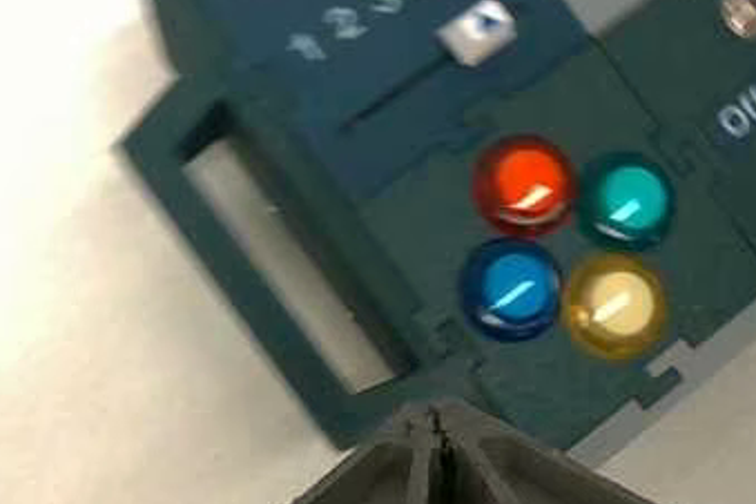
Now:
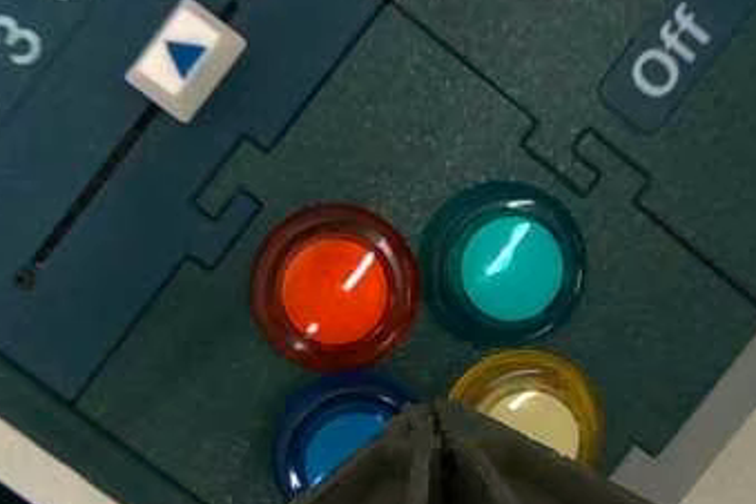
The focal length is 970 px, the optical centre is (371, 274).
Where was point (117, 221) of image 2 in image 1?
[409, 112]
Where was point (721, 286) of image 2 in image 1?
[751, 254]
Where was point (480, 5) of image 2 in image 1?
[643, 55]
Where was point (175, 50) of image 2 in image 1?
[484, 20]
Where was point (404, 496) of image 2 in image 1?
on the gripper
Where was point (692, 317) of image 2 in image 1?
[731, 268]
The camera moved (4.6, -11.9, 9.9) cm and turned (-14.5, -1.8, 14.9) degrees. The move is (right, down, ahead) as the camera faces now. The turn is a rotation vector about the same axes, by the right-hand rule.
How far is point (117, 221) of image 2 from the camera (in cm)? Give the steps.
Same point in image 1: (409, 112)
Lens distortion: small
With the camera's turn undone = (409, 112) rotated by (14.5, 1.8, -14.9) degrees = (364, -164)
Parallax in y = -164 - 221 = -385 px
Pixels from centre = -164 - 274 = -438 px
Depth = (focal length * move down - pixels from centre * move ahead) / parallax = (970 * (-11.9) - (-438) * 9.9) / (-385) = (-11543 - (-4336.2)) / (-385) = -7206.8 / (-385) = 18.7 cm
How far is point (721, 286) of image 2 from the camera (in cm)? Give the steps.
Same point in image 1: (751, 254)
Lens distortion: small
With the camera's turn undone = (751, 254) rotated by (14.5, 1.8, -14.9) degrees = (755, -108)
Parallax in y = -108 - 286 = -394 px
Pixels from centre = -108 - 274 = -382 px
Depth = (focal length * move down - pixels from centre * move ahead) / parallax = (970 * (-11.9) - (-382) * 9.9) / (-394) = (-11543 - (-3781.8)) / (-394) = -7761.2 / (-394) = 19.7 cm
